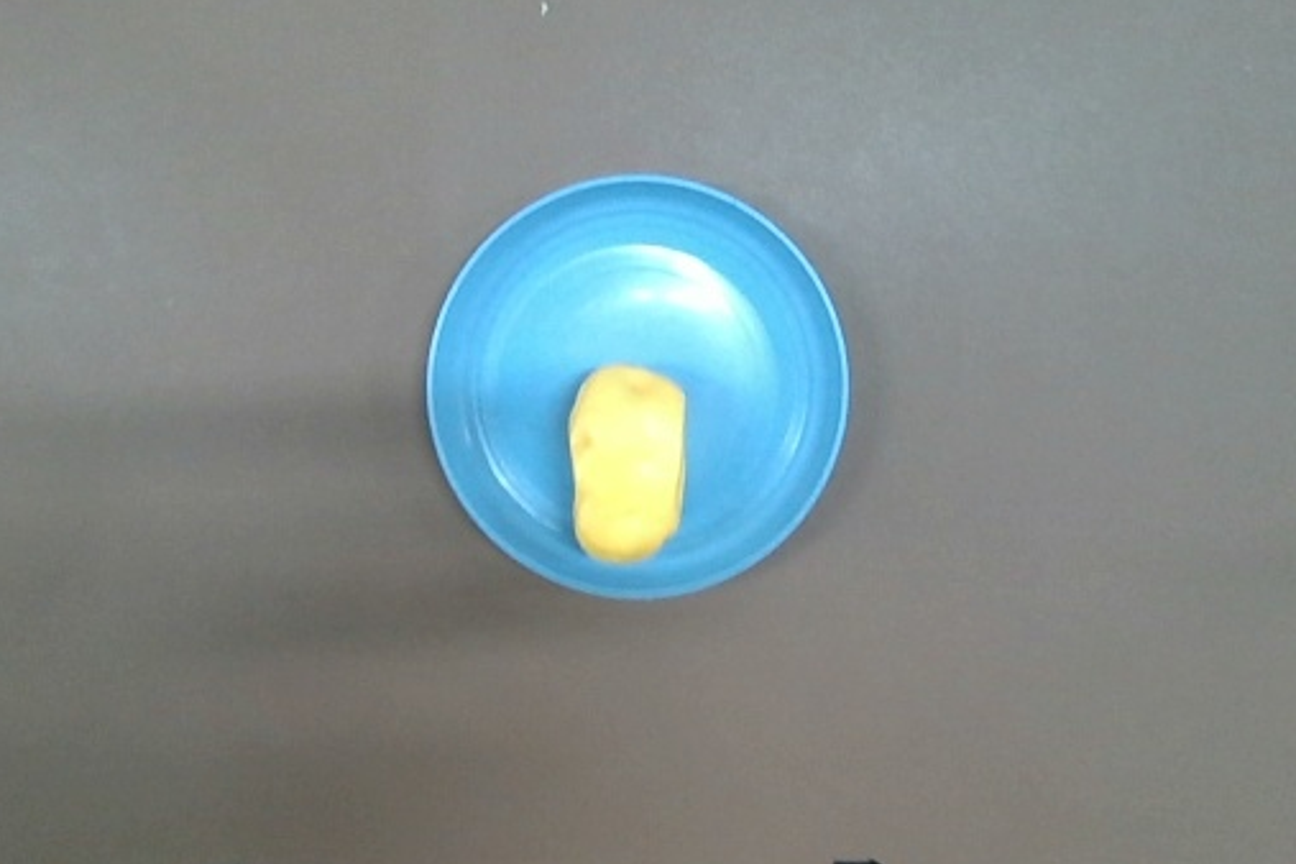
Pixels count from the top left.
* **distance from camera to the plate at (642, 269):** 0.47 m.
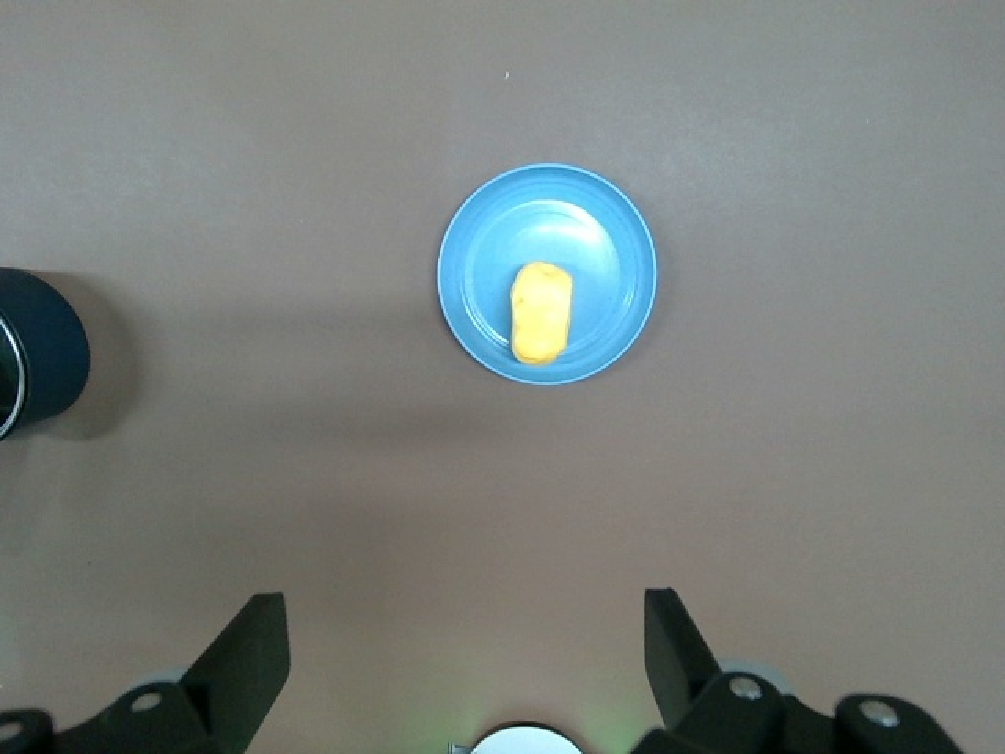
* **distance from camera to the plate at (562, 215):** 0.55 m.
